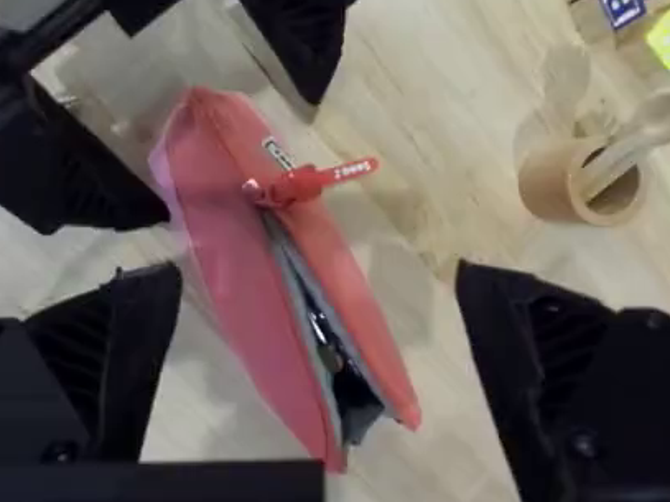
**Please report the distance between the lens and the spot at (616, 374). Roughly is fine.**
The spot at (616, 374) sits 127 millimetres from the camera.

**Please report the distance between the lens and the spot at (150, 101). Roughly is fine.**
The spot at (150, 101) sits 368 millimetres from the camera.

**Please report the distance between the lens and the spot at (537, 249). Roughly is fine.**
The spot at (537, 249) sits 440 millimetres from the camera.

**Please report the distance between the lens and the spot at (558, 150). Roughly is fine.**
The spot at (558, 150) sits 401 millimetres from the camera.

